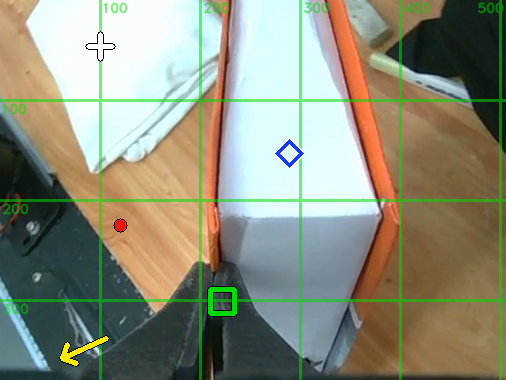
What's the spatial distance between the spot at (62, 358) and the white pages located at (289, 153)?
Roughly 44.0cm in a straight line.
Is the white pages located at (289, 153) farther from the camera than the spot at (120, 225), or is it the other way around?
the spot at (120, 225)
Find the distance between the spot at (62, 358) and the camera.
Roughly 50.2cm from the viewpoint.
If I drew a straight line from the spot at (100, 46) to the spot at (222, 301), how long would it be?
The distance is about 50.9cm.
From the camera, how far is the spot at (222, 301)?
Roughly 11.0cm.
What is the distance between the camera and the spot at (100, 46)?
I'd estimate 56.6cm.
